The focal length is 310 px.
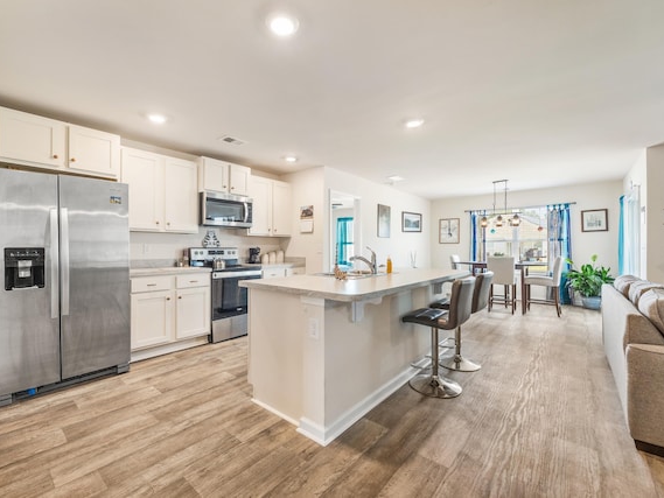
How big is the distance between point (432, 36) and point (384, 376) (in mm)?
2328

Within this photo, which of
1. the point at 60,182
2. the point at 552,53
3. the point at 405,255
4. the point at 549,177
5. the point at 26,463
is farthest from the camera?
the point at 405,255

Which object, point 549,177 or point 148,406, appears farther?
point 549,177

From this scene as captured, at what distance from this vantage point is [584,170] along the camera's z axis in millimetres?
5185

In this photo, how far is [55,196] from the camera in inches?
94.4

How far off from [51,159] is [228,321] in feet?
7.82

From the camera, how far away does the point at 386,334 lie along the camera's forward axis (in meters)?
2.52

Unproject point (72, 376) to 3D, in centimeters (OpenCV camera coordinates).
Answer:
(-217, 106, 250)

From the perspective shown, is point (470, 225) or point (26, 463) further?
point (470, 225)

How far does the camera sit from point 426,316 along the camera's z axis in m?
2.48

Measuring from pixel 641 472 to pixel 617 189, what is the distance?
6.01 meters

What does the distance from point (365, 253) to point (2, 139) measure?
15.5 feet

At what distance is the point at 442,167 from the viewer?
488cm

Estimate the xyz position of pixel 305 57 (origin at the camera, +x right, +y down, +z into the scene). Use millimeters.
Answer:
(-179, -1244, 2033)

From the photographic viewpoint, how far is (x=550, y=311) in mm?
5593

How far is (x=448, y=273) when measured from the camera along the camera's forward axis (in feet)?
10.2

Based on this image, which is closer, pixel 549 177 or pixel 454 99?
pixel 454 99

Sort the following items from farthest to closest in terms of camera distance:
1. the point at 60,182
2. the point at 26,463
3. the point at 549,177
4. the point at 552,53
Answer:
1. the point at 549,177
2. the point at 60,182
3. the point at 552,53
4. the point at 26,463

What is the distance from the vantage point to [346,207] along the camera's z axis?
28.1 ft

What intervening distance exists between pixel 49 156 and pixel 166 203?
112 cm

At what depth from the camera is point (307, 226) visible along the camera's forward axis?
4.84 m

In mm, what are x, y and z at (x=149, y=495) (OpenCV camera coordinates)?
(-860, 1161, 1431)

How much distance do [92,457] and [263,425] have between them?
3.11 ft
